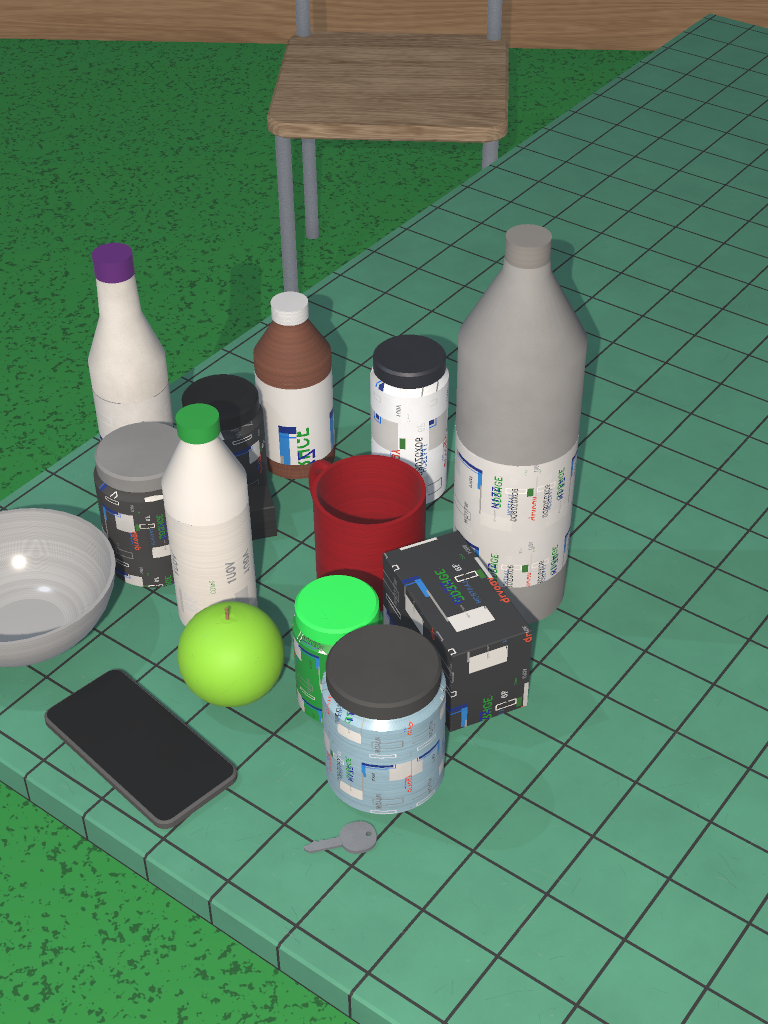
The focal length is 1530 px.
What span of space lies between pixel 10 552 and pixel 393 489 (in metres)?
0.302

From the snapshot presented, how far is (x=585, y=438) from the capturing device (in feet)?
4.388

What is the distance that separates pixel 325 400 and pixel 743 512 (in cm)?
35.6

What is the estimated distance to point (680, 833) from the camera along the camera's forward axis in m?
1.011

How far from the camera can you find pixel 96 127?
377.5 centimetres

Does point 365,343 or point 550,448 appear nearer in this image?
point 550,448

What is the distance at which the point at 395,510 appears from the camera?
1.209 m

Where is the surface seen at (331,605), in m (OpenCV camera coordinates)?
(-0.036, 0.064, 1.041)

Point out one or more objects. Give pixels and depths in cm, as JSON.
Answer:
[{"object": "box", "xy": [461, 625], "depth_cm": 105.3}, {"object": "jar", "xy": [411, 407], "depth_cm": 119.5}]

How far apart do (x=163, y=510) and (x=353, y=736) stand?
0.265 m

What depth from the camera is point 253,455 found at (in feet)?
4.050

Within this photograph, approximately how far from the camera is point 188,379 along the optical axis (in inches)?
55.53

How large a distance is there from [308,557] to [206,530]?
15.2 cm

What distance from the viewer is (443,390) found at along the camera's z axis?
1.202 metres

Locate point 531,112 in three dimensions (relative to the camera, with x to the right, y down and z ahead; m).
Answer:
(0.368, -0.996, 3.817)

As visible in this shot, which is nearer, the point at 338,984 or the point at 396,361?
the point at 338,984

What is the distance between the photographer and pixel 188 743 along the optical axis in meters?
1.063

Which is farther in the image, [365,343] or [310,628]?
[365,343]
